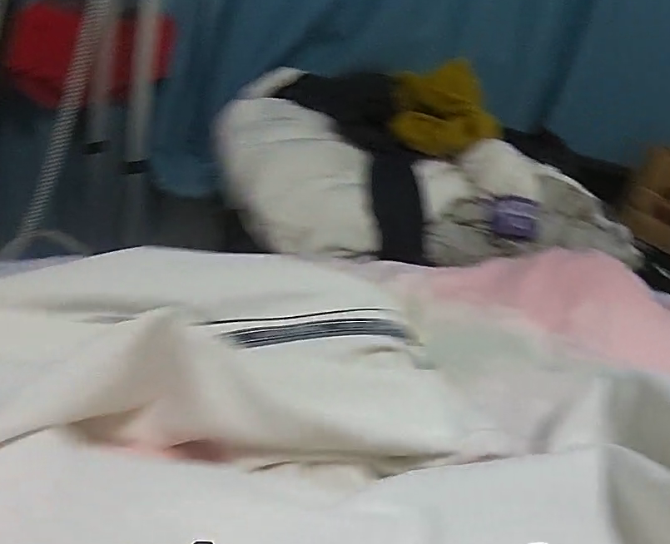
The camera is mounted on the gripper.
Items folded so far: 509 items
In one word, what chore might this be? Laundry
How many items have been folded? So far, 509 items have been folded.
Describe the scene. Rumpled pale fabric fills the foreground, mostly white with some pink and a few dark stripes. Behind it is a pile of soft items in white, black, grey and mustard yellow. A blue curtain-like backdrop hangs at the back, with pale poles and something red at the left.
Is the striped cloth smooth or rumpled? Rumpled
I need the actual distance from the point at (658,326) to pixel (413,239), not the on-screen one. around 1.8 ft
